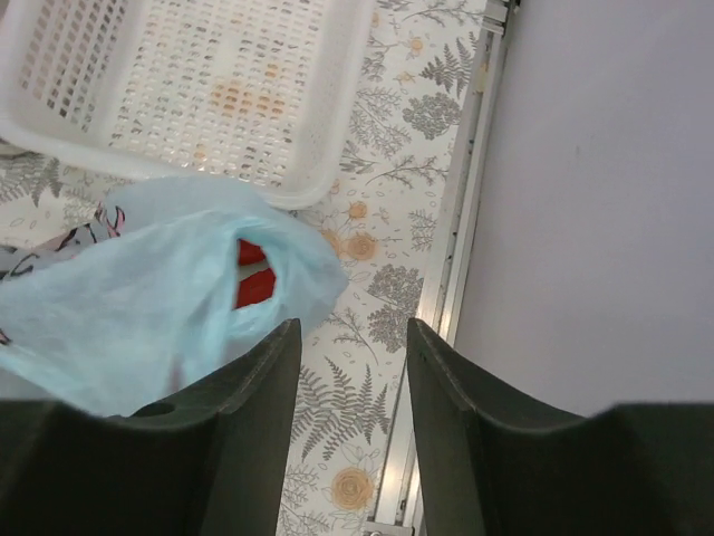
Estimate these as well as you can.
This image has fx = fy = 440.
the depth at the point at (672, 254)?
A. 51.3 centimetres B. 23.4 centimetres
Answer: B.
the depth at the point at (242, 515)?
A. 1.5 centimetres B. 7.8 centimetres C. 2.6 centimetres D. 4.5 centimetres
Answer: B.
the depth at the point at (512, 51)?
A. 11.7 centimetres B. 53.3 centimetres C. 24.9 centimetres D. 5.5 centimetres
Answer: B.
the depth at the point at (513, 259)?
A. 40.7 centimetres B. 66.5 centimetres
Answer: A.
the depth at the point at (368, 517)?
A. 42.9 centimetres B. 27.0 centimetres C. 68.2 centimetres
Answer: A.
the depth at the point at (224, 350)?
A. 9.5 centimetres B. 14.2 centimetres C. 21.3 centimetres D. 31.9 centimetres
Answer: C.
